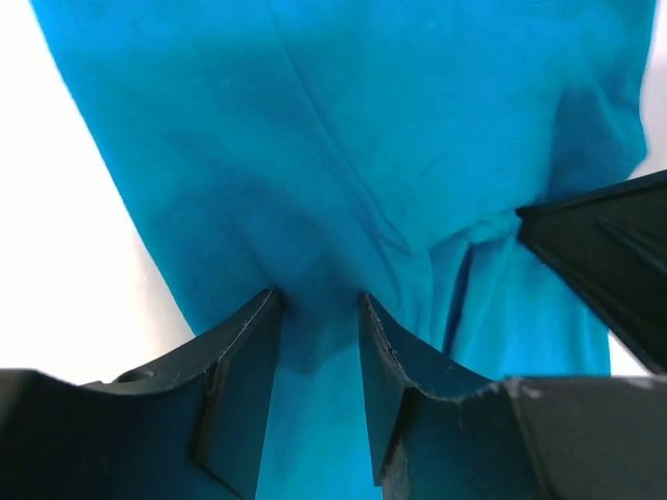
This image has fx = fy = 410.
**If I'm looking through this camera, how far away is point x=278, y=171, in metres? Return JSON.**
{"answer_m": 0.136}

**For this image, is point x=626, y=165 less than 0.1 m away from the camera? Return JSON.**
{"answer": false}

